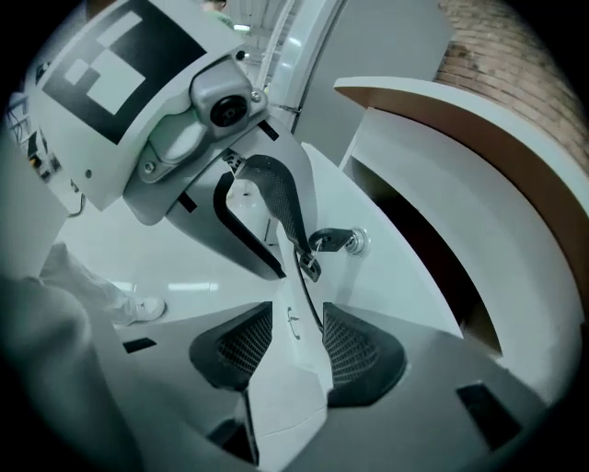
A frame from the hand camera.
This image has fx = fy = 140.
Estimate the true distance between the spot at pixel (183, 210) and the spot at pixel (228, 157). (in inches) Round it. 2 in
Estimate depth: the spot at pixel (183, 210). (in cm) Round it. 8 cm
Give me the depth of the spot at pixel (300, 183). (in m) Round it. 0.11 m
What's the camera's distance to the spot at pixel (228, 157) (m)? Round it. 0.09 m
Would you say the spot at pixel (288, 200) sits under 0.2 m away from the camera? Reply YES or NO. YES
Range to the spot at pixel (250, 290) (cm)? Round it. 62 cm
